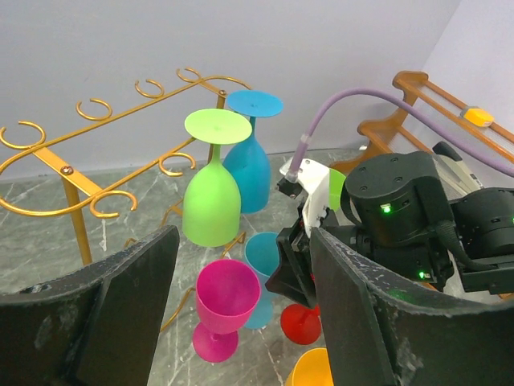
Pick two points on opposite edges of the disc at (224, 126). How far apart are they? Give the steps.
Actual span ≈ 7.3 cm
Endpoints: (185, 126), (250, 126)
Apparent span = 250 − 185 = 65 px
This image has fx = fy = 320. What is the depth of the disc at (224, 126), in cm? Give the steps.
Depth = focal length × actual span / apparent span = 320 × 7.3 / 65 = 35.9 cm
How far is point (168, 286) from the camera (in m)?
0.135
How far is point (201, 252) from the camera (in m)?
0.627
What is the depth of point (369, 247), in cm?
29.6
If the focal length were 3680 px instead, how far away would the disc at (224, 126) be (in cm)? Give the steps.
Depth = focal length × actual span / apparent span = 3680 × 7.3 / 65 = 413.3 cm
